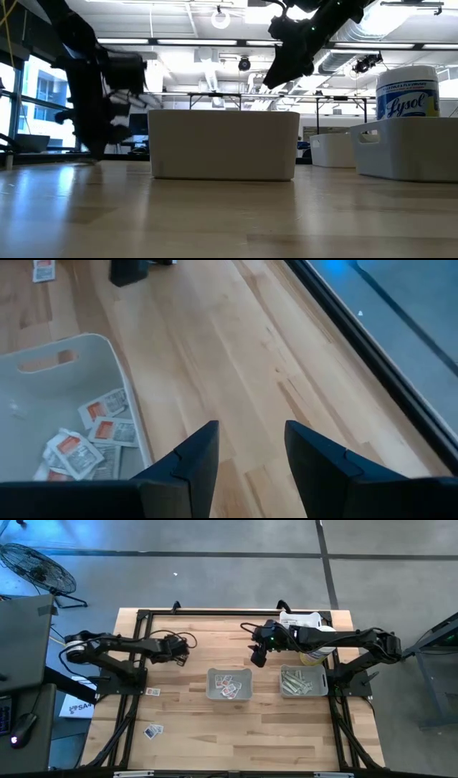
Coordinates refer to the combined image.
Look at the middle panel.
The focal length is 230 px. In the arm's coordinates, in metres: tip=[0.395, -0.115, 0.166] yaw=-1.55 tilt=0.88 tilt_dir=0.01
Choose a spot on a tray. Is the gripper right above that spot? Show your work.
Tray: pixel (43, 389)
Going straight down, the gripper lands at: (241, 481)
Error right in the image ≈ -0.234 m
Error up in the image ≈ 0.095 m
Image right, in the arm's axes = (cos(yaw), sin(yaw)) = (cos(-1.55), sin(-1.55)) = (0.021, -1.000)
Image up, in the arm's axes = (-sin(yaw), cos(yaw)) = (1.000, 0.021)
Move = error right × image right + error up × image up = -0.234 × (0.021, -1.000) + 0.095 × (1.000, 0.021) = (0.090, 0.236) m
Target = tip + move = (0.395, -0.115) + (0.090, 0.236) = (0.485, 0.121) m
Distance to move = √(0.090² + 0.236²) = 0.253 m
Lined up (within 0.02 m)? 0.253 ≥ 0.02, so no
